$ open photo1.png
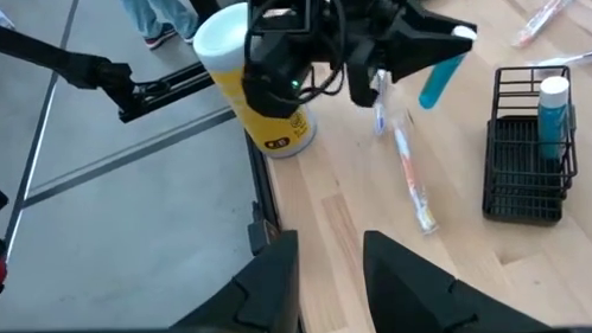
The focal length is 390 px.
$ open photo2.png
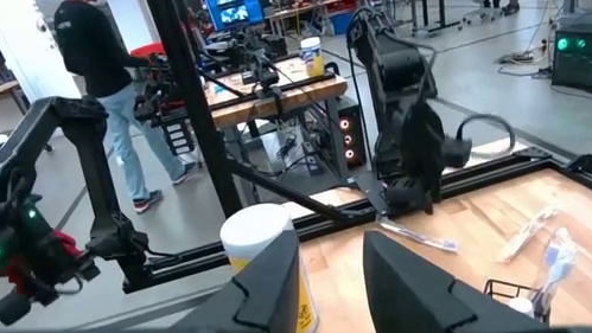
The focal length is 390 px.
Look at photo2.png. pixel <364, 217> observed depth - 0.86 metres.
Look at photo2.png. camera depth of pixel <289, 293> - 0.07 metres.
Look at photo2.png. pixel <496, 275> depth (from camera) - 0.64 metres.
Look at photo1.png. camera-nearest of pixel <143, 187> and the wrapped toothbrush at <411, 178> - The wrapped toothbrush at <411, 178>.
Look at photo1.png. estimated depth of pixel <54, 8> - 3.88 metres.
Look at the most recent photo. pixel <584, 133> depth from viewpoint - 2.66 metres.
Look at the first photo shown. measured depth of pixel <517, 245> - 0.43 metres.
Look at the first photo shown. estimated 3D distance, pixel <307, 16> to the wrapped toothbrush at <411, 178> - 0.26 metres.
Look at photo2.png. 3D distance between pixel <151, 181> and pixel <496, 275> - 3.51 metres.
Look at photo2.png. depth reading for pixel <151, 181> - 3.69 metres.
